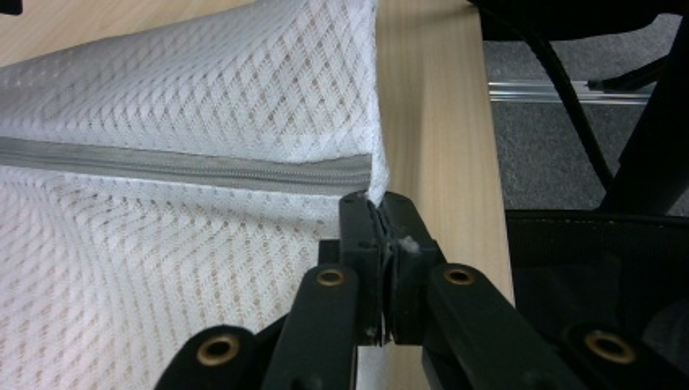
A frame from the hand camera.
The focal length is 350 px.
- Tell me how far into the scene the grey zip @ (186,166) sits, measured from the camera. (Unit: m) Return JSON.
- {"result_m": 0.166}
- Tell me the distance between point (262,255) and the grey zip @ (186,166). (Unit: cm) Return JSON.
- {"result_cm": 6.7}
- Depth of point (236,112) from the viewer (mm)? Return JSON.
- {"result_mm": 162}
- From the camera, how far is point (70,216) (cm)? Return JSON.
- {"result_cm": 16.1}
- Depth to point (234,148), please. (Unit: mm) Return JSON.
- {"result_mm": 164}
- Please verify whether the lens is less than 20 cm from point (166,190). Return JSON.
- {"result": true}
